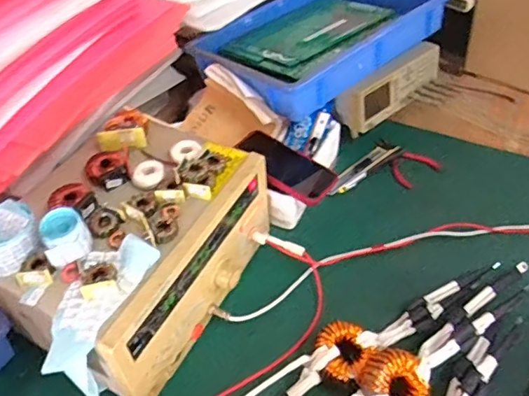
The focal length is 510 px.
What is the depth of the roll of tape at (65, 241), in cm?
57.4
